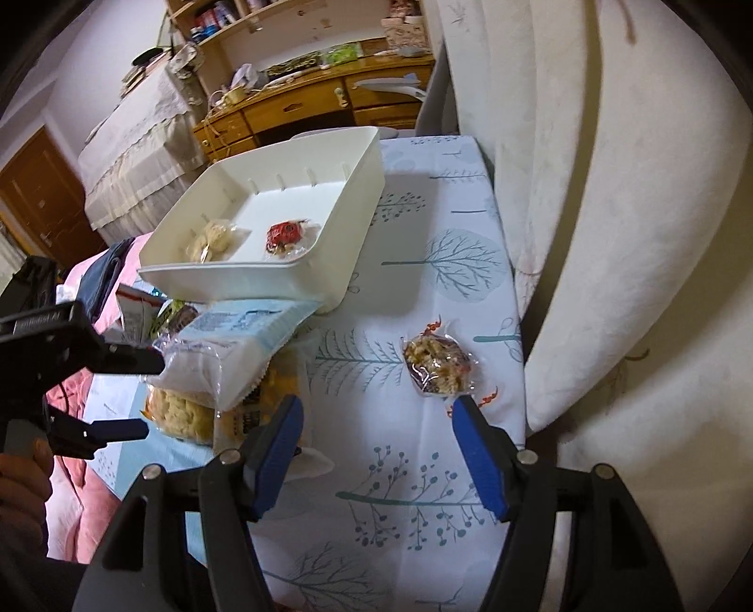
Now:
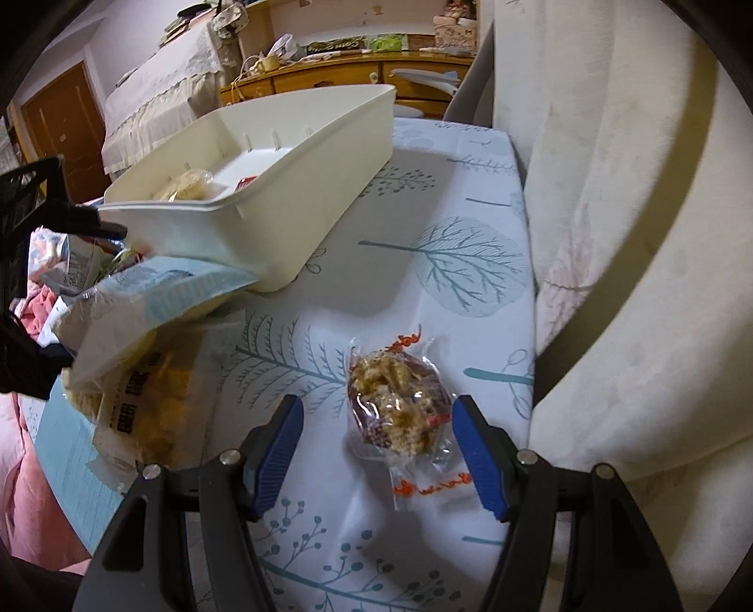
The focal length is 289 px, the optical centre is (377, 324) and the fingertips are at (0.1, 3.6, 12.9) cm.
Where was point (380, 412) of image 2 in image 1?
[429, 371]
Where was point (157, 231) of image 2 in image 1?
[223, 283]
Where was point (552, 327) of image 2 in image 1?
[525, 300]
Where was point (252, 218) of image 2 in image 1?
[317, 264]
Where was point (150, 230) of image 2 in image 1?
[214, 283]
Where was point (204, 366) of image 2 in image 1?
[303, 372]
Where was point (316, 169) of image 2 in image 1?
[344, 218]
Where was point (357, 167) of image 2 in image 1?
[367, 202]
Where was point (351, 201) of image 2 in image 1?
[366, 231]
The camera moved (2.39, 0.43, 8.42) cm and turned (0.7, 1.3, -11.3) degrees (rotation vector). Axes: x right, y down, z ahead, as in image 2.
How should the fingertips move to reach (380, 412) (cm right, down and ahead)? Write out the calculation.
Same point in image 1: (429, 371)
Lens distortion: small
With the camera's turn undone = (429, 371) rotated by (-0.7, -1.3, 11.3) degrees = (412, 383)
Parallax in x = 412 − 380 = 32 px
Pixels from centre = 412 − 377 = 35 px
Depth = (focal length × move right − pixels from centre × move ahead) ÷ parallax = (289 × 2.39 − 35 × 8.42) ÷ 32 = (690.71 − 294.7) ÷ 32 = 396.01 ÷ 32 = 12.4 cm
Right of the camera = (x − centre x) × depth ÷ focal length = (380 − 377) × 12.4 ÷ 289 = 0.1 cm
Down from the camera = (y − centre y) × depth ÷ focal length = (412 − 324) × 12.4 ÷ 289 = 3.8 cm
From the fingertips = (right, down, depth) − fingertips = (0.1, 3.8, 12.4) − (0.1, 3.6, 12.9) = (0.0, 0.2, -0.5) cm
Between the fingers? yes
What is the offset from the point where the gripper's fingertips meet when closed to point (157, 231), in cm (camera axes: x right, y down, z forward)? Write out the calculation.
Same point in image 1: (223, 283)
Lens distortion: too large to triangulate
Depth by eye ≈ 16.9 cm
Right of the camera ≈ -17.3 cm
Down from the camera ≈ -7.3 cm
From the fingertips = (right, down, depth) − fingertips = (-17.3, -7.3, 16.9) − (0.1, 3.6, 12.9) = (-17.4, -10.9, 4.0) cm
Between the fingers? no
